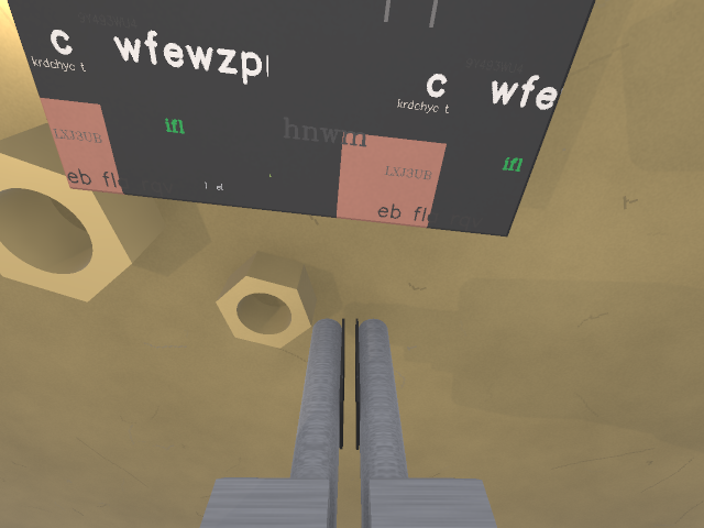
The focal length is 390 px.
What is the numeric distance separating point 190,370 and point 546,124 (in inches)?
5.81

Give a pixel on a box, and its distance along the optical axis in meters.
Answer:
[306, 101], 0.069 meters

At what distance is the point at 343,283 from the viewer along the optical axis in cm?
12.7

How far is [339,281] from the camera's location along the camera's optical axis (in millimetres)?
127

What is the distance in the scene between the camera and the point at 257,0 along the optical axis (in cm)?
6.1

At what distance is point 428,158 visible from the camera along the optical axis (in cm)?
7.4

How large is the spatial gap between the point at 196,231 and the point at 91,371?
0.293ft

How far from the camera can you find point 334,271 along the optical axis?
0.408 feet

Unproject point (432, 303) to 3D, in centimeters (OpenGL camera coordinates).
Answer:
(2.7, -1.3, -13.0)

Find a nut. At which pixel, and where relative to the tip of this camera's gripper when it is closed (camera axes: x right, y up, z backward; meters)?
[40,228], offset (-0.088, 0.034, 0.013)

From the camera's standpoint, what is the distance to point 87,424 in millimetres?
181

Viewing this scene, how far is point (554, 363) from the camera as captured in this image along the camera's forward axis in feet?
0.468

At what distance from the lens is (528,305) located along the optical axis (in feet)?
0.420

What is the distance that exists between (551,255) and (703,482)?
0.162 m

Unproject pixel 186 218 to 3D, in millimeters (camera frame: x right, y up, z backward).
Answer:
(-50, 14, -116)
